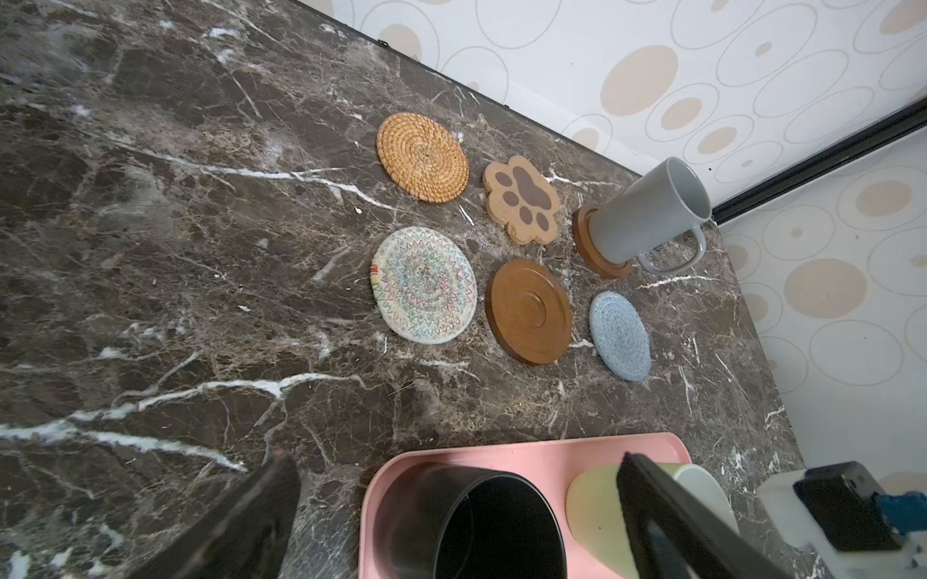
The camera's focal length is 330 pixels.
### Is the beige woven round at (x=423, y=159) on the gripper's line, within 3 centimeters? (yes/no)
no

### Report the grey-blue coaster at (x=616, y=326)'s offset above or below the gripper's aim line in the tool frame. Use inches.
5.3 inches down

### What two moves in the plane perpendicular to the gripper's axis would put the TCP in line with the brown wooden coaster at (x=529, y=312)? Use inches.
3.1 inches to the right, 3.5 inches down

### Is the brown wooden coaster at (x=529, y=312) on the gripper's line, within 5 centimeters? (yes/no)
no

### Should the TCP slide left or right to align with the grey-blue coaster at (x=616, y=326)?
right

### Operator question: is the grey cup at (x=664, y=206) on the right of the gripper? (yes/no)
yes

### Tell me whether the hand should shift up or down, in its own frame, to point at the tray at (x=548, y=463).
down

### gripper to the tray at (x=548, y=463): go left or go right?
right

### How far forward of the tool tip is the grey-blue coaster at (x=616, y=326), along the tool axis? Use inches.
approximately 11.2 inches

